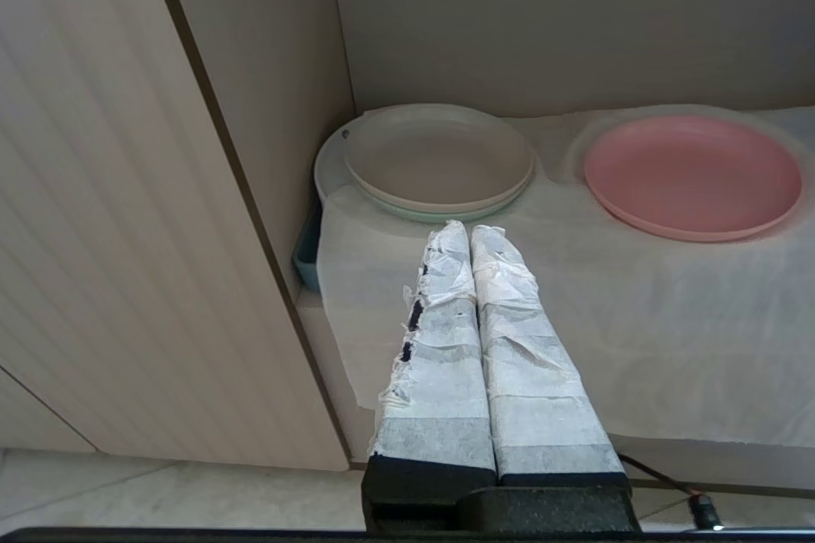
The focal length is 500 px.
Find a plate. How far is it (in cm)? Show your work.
Pixel: (694, 177)
Endpoints: (585, 178), (802, 178)
Size in the image = 802 − 585 = 217 px
Actual size ≈ 19.2 cm
Distance = focal length × actual size ÷ size in the image = 500 × 19.2 ÷ 217 = 44.2 cm
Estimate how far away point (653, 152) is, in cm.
52.5
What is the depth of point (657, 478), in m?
0.669
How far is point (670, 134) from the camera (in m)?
0.535
